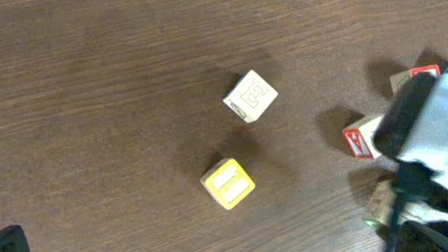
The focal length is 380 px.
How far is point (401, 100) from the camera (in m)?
0.174
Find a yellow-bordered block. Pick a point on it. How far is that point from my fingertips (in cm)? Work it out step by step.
Where the fingertips would meet: pixel (211, 245), depth ≈ 9.5 cm
Yellow-bordered block: pixel (228, 182), depth ≈ 29.3 cm
Ahead = object depth - fingertip depth = 29.3 - 9.5 = 19.8 cm
Right of the fingertips ≈ 1.1 cm
Down from the fingertips ≈ 2.1 cm
Distance = √(ahead² + right² + down²) = √(19.8² + 1.1² + 2.1²) = 19.9 cm
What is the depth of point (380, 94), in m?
0.359
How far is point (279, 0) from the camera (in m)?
0.353
